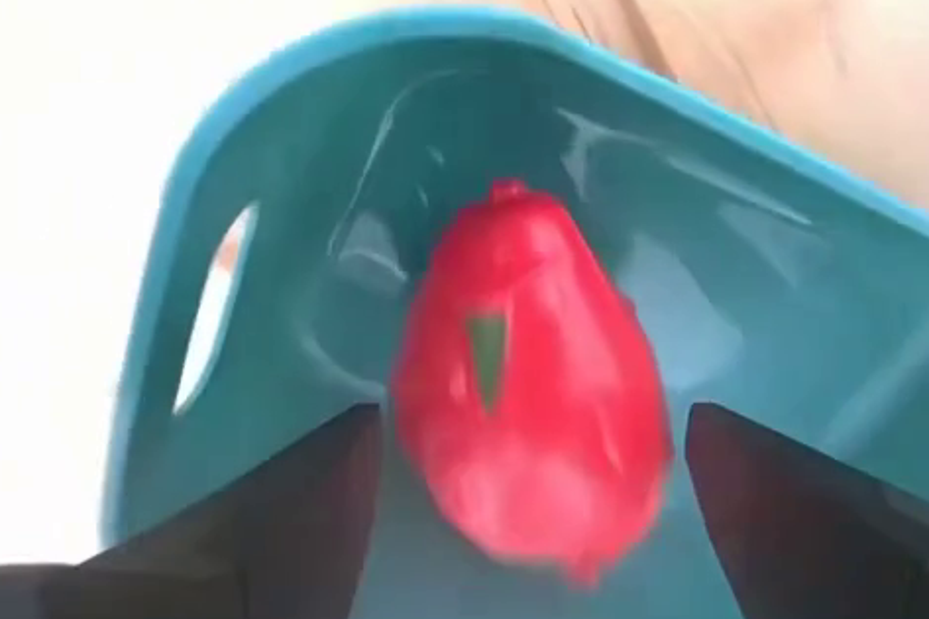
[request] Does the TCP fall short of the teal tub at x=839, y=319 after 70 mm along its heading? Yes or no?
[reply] No
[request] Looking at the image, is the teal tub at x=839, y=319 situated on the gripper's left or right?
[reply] Going by the photo, right.
